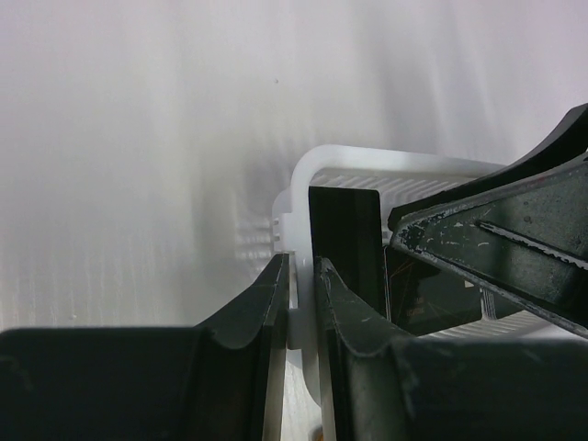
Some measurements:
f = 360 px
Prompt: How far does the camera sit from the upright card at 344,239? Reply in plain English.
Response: It's about 7.3 inches away.

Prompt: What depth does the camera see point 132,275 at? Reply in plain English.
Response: Somewhere near 5.8 inches.

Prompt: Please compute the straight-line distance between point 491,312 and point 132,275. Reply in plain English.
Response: The distance is about 8.8 inches.

